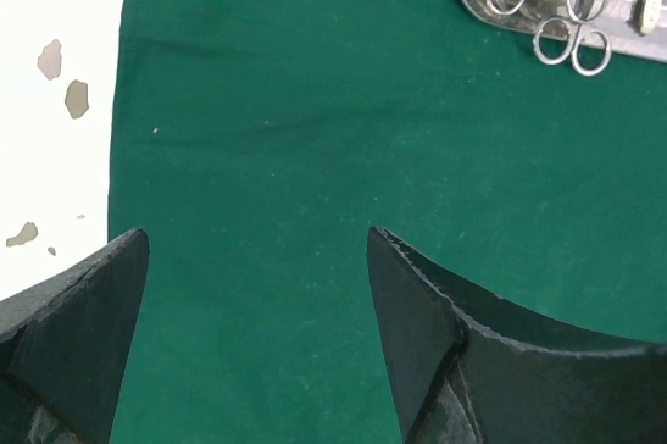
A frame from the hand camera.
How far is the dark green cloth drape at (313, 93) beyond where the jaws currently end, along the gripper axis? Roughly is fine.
13 centimetres
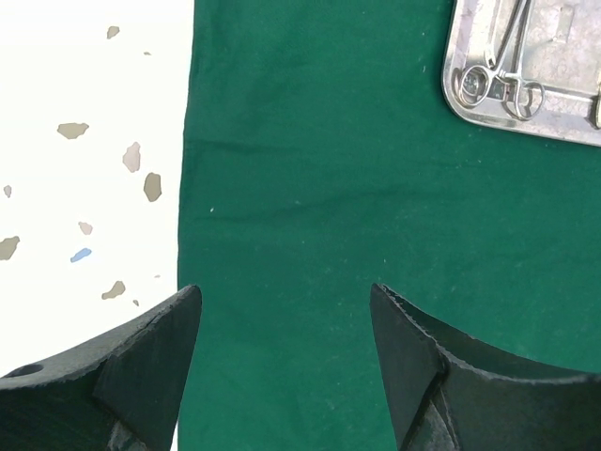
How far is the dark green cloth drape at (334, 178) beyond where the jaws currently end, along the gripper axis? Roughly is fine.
12 centimetres
